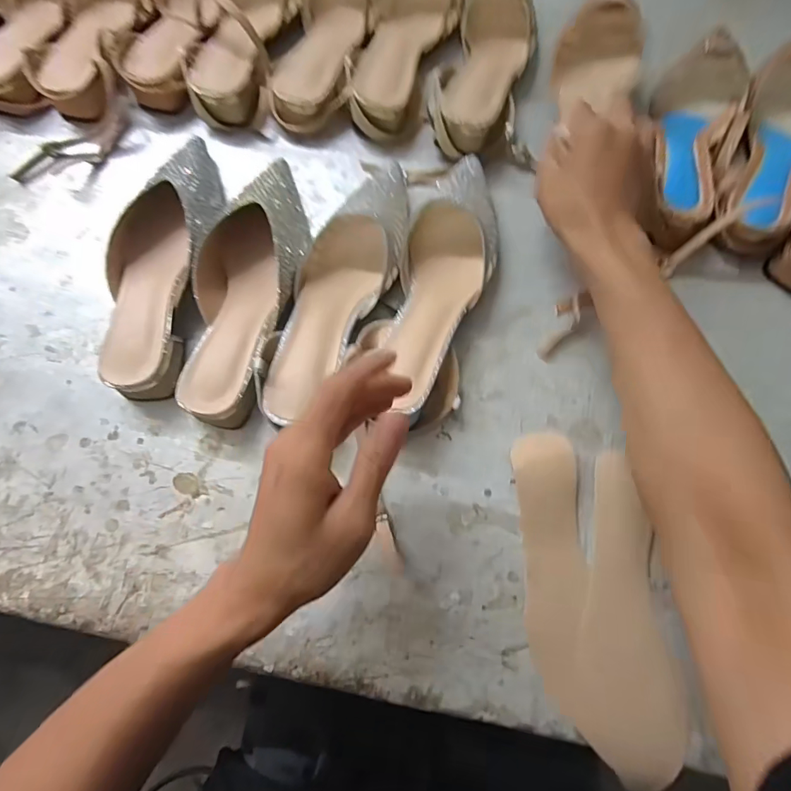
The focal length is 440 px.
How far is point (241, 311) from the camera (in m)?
0.36
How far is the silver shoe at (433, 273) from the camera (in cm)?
38.6
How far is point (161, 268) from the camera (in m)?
0.37
